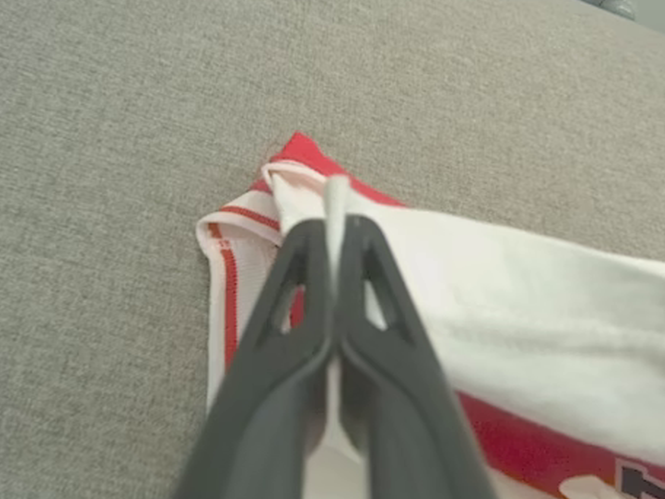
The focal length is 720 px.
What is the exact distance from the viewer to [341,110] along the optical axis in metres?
0.274

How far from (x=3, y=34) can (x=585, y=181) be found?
235mm

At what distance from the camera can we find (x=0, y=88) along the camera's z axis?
8.96 inches

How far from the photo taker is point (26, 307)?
19.1cm

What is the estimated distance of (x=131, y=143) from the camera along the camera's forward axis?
23.1cm

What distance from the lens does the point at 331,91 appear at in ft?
0.913

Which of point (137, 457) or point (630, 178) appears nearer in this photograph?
point (137, 457)

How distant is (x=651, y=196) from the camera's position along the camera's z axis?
309mm

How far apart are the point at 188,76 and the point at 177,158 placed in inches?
1.61

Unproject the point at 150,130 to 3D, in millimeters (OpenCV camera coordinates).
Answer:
(-61, -40, 237)

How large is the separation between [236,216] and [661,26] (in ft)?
2.395

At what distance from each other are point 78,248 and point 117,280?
0.60 inches

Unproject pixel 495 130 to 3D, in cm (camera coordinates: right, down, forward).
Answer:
(6.9, -5.1, 29.9)

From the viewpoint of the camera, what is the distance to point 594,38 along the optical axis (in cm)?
39.8

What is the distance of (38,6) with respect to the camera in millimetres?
255

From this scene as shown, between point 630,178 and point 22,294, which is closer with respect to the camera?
point 22,294

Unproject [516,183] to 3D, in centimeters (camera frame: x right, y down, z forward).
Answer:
(7.4, -2.7, 28.3)

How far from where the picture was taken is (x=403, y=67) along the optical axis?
30.4 centimetres

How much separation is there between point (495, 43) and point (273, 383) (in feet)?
1.003

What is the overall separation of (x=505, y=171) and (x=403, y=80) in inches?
2.28
